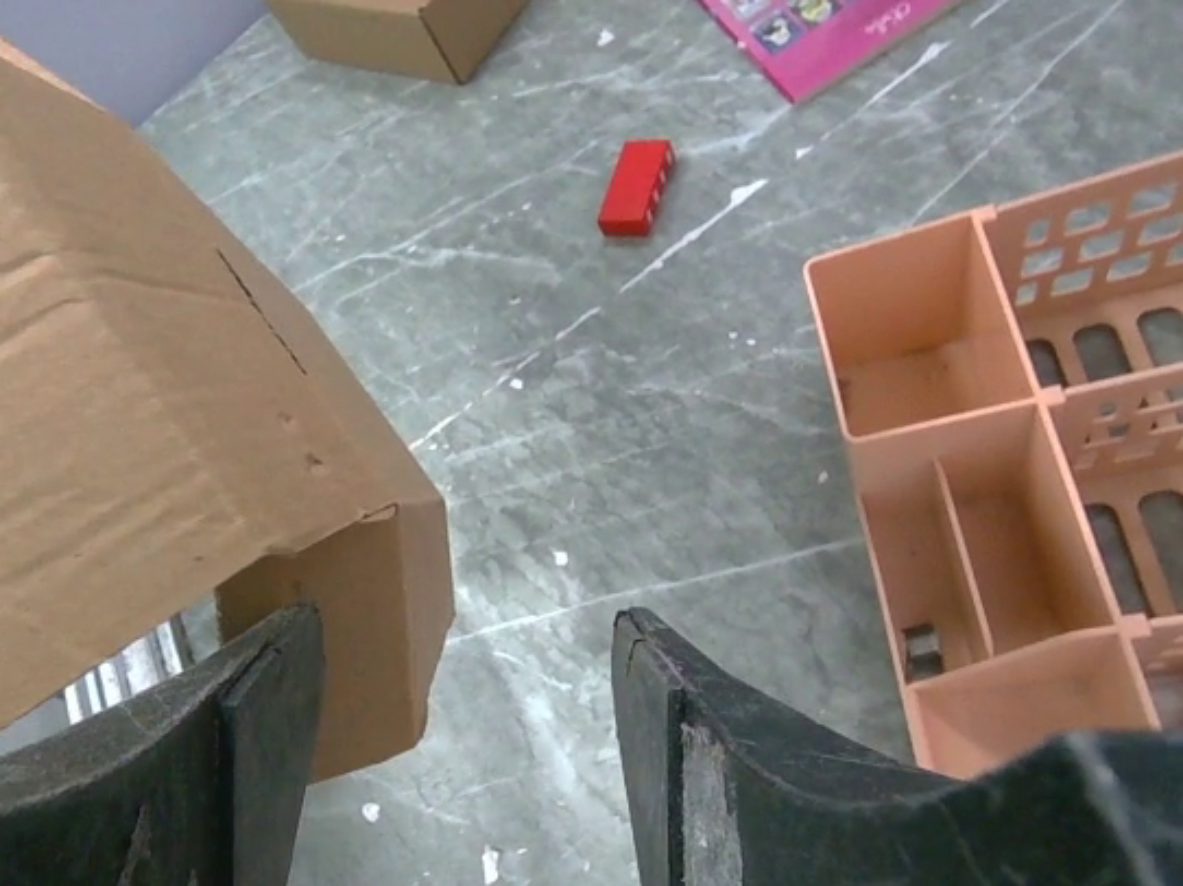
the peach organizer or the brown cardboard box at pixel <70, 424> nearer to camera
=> The brown cardboard box
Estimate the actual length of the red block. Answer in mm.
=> ~62 mm
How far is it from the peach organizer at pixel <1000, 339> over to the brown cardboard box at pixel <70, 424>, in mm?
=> ~317 mm
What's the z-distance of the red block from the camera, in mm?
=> ~493 mm
